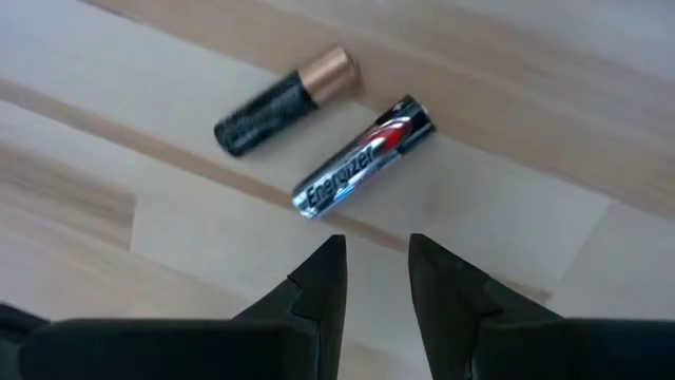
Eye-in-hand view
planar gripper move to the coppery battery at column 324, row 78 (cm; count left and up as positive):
[1.6, 5.2]
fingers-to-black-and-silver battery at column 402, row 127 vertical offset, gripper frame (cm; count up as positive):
3.9
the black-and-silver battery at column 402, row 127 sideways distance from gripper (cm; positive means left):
-0.7
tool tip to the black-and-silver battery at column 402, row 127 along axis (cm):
0.5
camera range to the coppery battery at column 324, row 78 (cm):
10.3
